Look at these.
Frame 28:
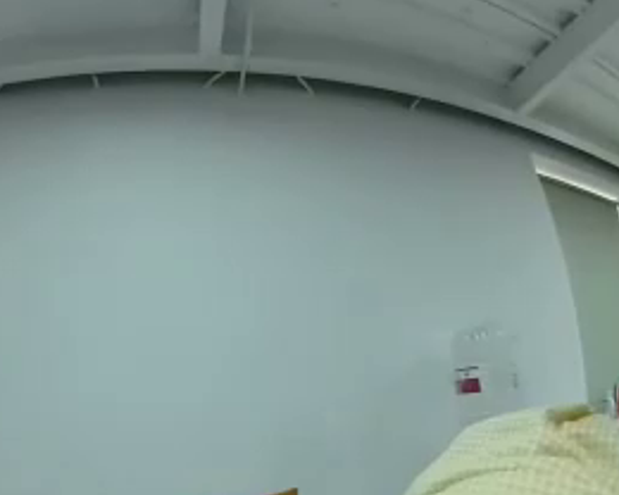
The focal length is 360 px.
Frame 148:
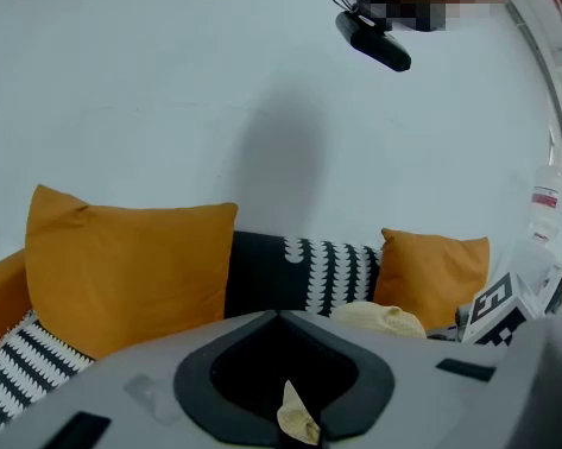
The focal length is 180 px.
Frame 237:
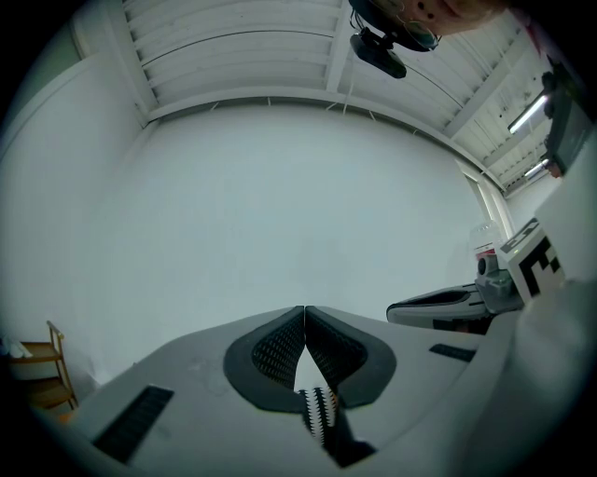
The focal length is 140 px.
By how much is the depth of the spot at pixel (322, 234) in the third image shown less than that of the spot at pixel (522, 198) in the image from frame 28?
1.50 m
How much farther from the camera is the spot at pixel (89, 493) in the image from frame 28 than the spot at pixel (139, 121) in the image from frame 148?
0.56 m
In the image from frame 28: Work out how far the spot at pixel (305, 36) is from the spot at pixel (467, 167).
about 1.07 m
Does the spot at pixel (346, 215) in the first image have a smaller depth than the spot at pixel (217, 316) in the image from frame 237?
no
